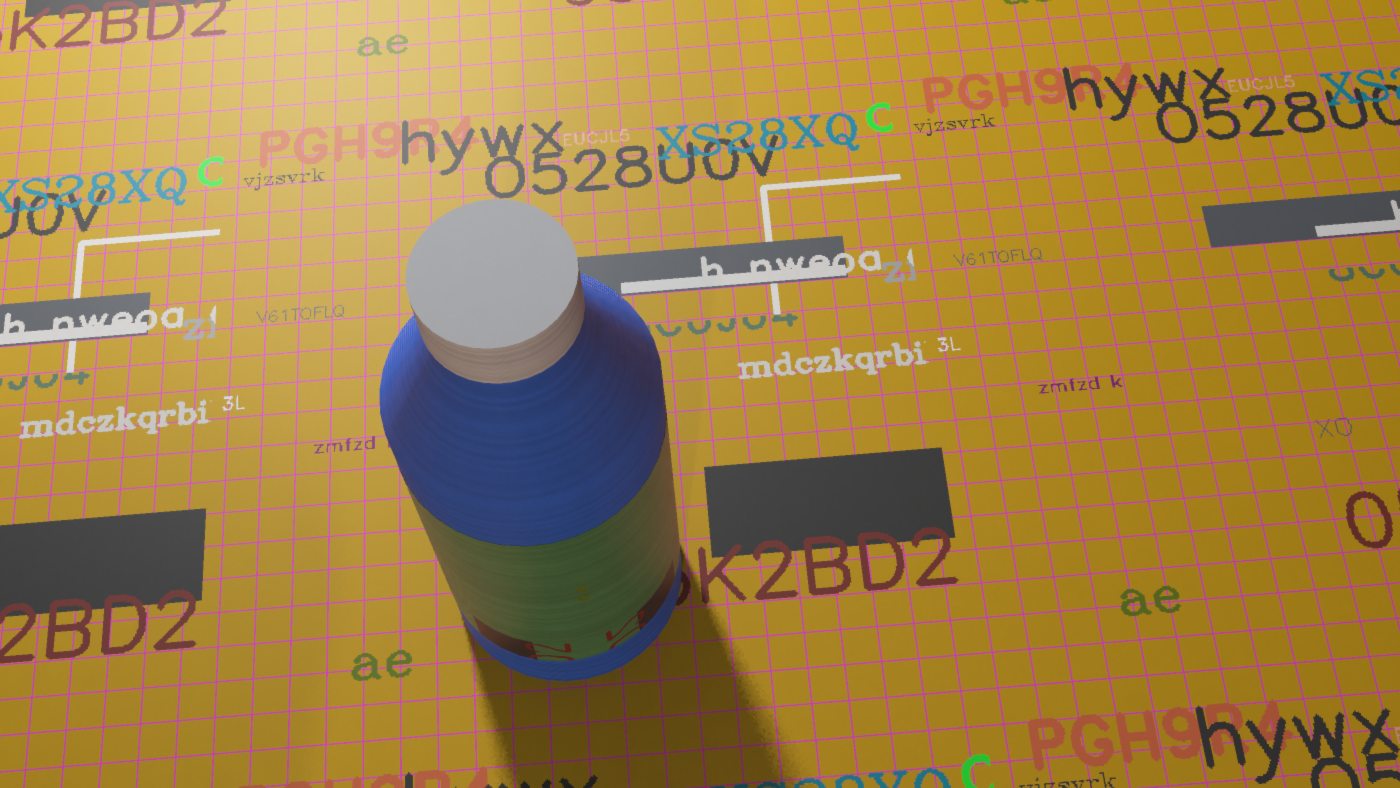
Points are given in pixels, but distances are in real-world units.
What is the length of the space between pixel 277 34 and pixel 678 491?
0.18 meters

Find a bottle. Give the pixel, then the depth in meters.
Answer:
(534, 443), 0.331 meters

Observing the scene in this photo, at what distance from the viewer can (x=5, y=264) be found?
48.6 centimetres

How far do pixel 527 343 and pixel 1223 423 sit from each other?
0.712 feet

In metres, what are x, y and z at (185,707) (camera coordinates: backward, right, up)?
(-0.429, -0.121, -0.074)

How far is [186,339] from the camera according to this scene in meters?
0.47

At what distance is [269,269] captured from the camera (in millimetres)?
482

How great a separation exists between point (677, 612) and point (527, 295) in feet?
0.47

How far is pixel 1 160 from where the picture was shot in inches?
19.71

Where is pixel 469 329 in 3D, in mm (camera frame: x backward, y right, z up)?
(-309, -39, 11)

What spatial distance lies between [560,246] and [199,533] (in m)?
0.18

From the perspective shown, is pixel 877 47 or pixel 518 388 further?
pixel 877 47

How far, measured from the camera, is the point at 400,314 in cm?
47.5

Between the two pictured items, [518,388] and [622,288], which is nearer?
[518,388]

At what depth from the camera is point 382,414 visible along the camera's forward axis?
1.148 feet

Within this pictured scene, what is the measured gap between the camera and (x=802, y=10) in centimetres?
51.6

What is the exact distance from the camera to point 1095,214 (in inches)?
19.02

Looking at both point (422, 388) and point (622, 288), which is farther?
point (622, 288)
